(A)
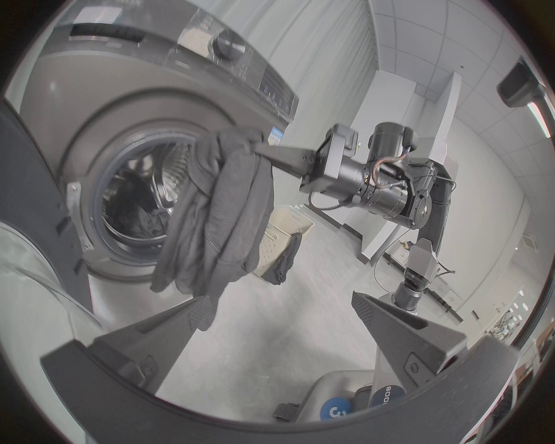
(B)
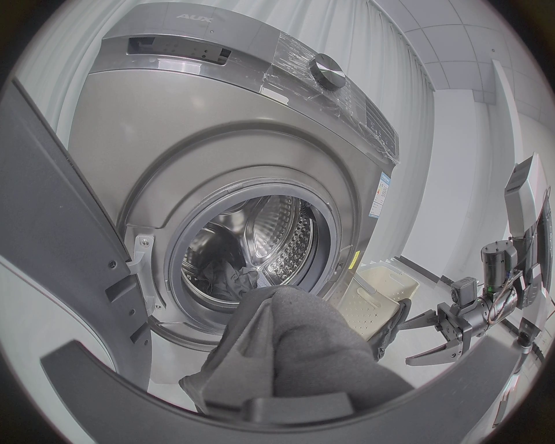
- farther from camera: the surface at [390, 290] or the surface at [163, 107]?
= surface at [390, 290]
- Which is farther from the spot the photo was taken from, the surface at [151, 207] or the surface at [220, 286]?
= surface at [220, 286]
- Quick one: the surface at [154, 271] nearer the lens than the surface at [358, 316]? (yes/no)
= yes
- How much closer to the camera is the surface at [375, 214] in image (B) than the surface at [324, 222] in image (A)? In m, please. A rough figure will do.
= 2.1
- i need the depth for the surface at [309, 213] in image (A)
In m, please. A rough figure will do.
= 2.5
